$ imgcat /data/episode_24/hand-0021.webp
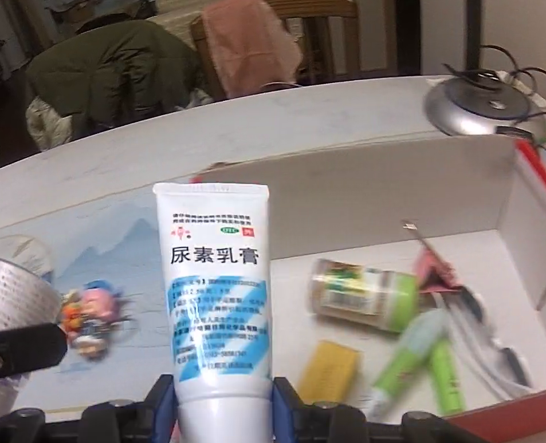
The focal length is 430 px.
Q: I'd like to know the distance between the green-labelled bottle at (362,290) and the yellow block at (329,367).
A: 0.063 metres.
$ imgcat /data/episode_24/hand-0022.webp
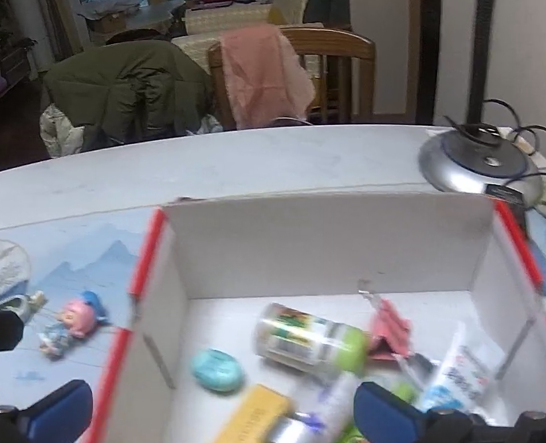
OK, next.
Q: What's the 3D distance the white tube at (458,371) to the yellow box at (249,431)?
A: 0.145 metres.
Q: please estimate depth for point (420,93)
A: 2.191 metres.
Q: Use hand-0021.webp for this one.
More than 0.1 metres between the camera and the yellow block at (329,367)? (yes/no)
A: Yes.
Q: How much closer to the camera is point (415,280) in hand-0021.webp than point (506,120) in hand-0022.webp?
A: 0.463 metres.
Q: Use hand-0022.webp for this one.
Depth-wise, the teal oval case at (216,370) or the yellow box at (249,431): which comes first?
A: The yellow box.
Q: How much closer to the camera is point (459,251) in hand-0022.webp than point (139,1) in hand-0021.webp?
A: 2.683 metres.
